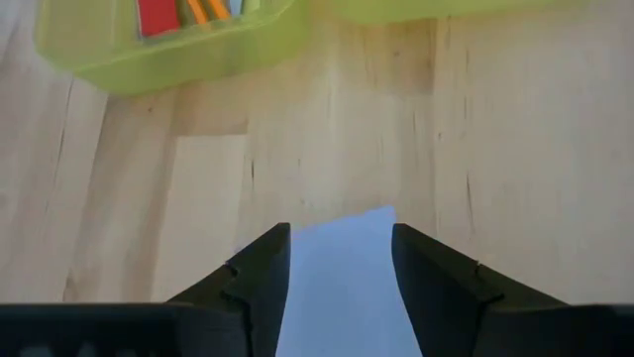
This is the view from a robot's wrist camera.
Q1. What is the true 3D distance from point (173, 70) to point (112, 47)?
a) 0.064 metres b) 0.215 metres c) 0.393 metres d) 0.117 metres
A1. a)

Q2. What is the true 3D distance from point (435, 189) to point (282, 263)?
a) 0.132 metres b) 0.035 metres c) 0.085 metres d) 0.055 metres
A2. c)

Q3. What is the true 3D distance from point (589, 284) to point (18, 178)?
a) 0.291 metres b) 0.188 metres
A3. a)

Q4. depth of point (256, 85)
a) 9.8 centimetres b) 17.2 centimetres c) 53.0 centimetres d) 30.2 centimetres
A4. b)

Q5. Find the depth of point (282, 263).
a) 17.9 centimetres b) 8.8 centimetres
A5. b)

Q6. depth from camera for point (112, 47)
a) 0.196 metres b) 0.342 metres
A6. a)

